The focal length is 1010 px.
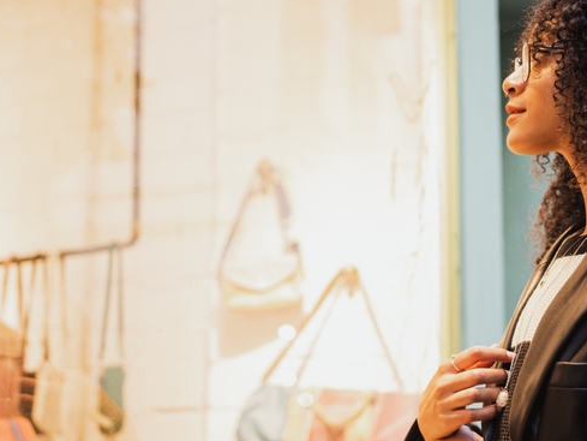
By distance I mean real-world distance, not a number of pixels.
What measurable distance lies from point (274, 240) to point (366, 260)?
0.34 metres

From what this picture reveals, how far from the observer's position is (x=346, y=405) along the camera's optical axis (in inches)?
119

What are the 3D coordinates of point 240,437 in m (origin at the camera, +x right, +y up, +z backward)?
(-0.15, -0.61, -2.83)

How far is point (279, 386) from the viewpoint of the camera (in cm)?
296

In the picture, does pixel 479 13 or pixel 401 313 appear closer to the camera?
pixel 401 313

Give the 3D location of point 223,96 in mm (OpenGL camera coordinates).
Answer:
(-200, 355, -2882)

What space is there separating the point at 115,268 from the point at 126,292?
7cm

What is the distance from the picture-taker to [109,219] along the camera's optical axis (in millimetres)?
2543

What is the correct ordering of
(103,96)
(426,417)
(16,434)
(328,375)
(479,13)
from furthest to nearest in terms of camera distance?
(479,13)
(328,375)
(103,96)
(16,434)
(426,417)

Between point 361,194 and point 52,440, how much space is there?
52.8 inches

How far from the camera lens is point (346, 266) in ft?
10.3

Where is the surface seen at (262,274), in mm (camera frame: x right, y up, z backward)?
(-92, -158, -2959)

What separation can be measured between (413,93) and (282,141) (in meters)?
0.53

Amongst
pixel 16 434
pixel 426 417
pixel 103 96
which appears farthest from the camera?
pixel 103 96

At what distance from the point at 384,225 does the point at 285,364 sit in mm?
568

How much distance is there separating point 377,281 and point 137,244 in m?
0.90

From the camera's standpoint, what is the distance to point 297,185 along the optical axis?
310 cm

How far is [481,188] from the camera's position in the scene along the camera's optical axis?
3.87 metres

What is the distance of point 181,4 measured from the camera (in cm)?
276

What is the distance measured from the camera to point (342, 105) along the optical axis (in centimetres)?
322

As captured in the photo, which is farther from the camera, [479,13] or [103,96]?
[479,13]

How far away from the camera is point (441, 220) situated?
340cm

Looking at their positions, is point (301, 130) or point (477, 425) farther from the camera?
point (301, 130)
